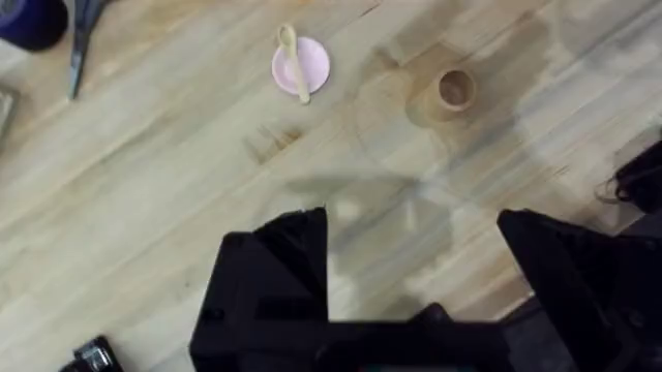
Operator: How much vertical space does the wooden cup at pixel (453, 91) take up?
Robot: As it sits, the wooden cup at pixel (453, 91) is 6.0 centimeters tall.
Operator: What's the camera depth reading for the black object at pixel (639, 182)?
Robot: The black object at pixel (639, 182) appears at a camera distance of 48.8 centimeters.
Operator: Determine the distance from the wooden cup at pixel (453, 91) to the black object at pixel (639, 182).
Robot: distance from the wooden cup at pixel (453, 91) to the black object at pixel (639, 182) is roughly 26.7 centimeters
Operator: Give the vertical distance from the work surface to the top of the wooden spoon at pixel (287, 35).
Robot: Measured up from the work surface, the highest point of the wooden spoon at pixel (287, 35) is at 1.8 centimeters.
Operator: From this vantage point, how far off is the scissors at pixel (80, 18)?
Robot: The z-distance from the camera to the scissors at pixel (80, 18) is 52.3 centimeters.
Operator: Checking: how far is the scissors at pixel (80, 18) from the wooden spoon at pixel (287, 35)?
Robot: A straight line from the scissors at pixel (80, 18) to the wooden spoon at pixel (287, 35) would be 28.9 centimeters long.
